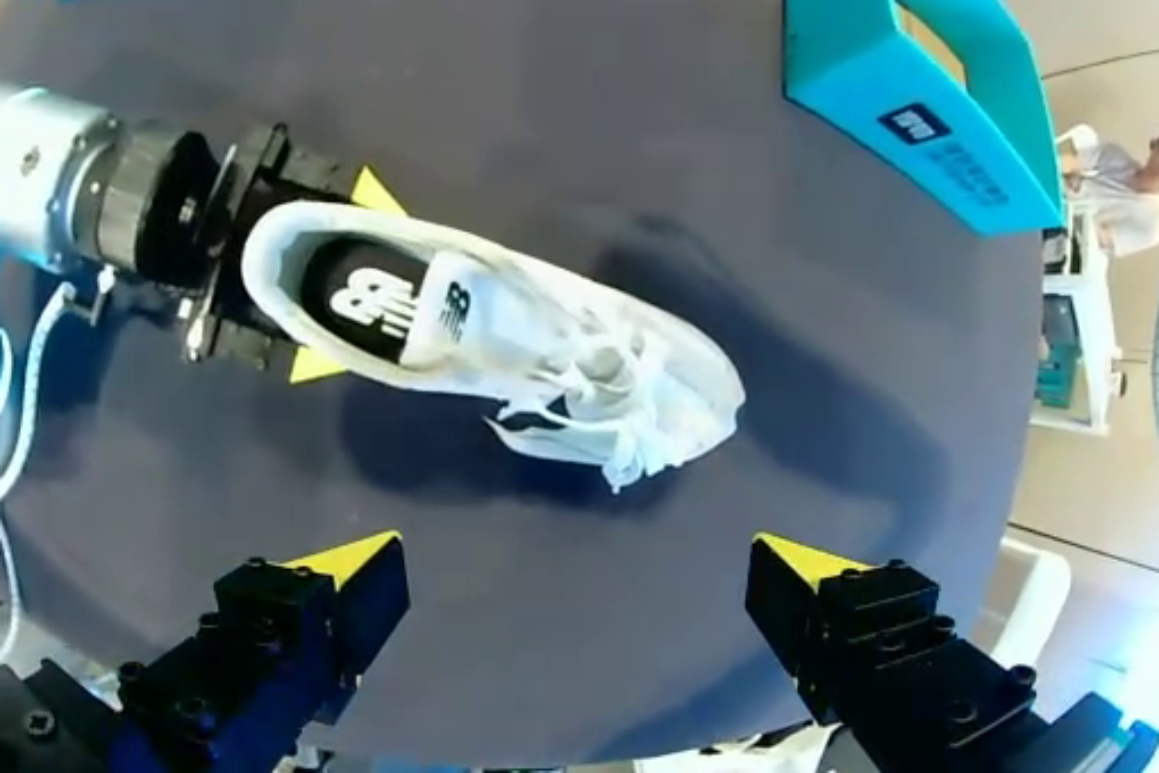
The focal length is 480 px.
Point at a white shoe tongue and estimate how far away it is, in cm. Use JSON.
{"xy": [473, 319], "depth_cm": 20.3}
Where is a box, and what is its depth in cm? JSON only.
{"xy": [903, 48], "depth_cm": 22.2}
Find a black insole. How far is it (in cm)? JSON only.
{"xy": [357, 285], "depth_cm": 23.5}
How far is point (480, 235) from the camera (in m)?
0.290
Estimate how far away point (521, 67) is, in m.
0.286
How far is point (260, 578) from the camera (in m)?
0.070
